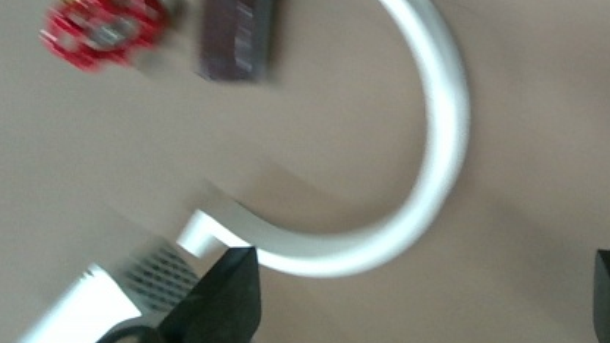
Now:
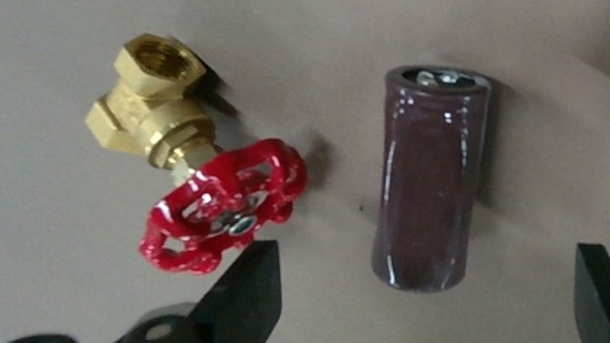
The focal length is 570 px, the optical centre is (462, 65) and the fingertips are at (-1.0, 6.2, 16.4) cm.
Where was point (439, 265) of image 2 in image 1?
[234, 67]
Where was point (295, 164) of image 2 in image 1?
[155, 6]
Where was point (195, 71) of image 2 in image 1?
out of view
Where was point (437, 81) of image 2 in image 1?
out of view
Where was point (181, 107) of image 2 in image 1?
out of view
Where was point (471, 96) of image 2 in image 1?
out of view
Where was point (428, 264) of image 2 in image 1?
[227, 65]
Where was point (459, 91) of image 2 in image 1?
out of view
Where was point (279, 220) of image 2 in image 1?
[145, 45]
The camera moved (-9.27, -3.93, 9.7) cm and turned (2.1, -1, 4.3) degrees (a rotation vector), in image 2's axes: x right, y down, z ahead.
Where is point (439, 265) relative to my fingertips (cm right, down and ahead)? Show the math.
Same point in image 1: (234, 67)
Lens distortion: small
Corrected for the turn = (234, 67) rotated by (-2.1, 1, -4.3) degrees = (247, 104)
Disparity in x = 247 − 439 = -192 px
Pixels from centre = 247 − 462 = -215 px
Depth = (focal length × move right − pixels from centre × move ahead) / disparity = (570 × (-9.27) − (-215) × 9.7) / (-192) = (-5283.9 − (-2085.5)) / (-192) = -3198.4 / (-192) = 16.7 cm
Right of the camera = (x − centre x) × depth / focal length = (439 − 462) × 16.7 / 570 = -0.7 cm
Down from the camera = (y − centre y) × depth / focal length = (265 − 65) × 16.7 / 570 = 5.9 cm
From the fingertips = (right, down, depth) − fingertips = (-0.7, 5.9, 16.7) − (-1.0, 6.2, 16.4) = (0.3, -0.3, 0.3) cm
Would the fingertips close on that exact spot? yes
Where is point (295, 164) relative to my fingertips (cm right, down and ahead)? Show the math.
Same point in image 1: (155, 6)
Lens distortion: small
Corrected for the turn = (155, 6) rotated by (-2.1, 1, -4.3) degrees = (166, 50)
Disparity in x = 166 − 295 = -129 px
Pixels from centre = 166 − 462 = -296 px
Depth = (focal length × move right − pixels from centre × move ahead) / disparity = (570 × (-9.27) − (-296) × 9.7) / (-129) = (-5283.9 − (-2871.2)) / (-129) = -2412.7 / (-129) = 18.7 cm
Right of the camera = (x − centre x) × depth / focal length = (295 − 462) × 18.7 / 570 = -5.5 cm
Down from the camera = (y − centre y) × depth / focal length = (164 − 65) × 18.7 / 570 = 3.2 cm
From the fingertips = (right, down, depth) − fingertips = (-5.5, 3.2, 18.7) − (-1.0, 6.2, 16.4) = (-4.5, -3.0, 2.3) cm
Would the fingertips close on that exact spot? no
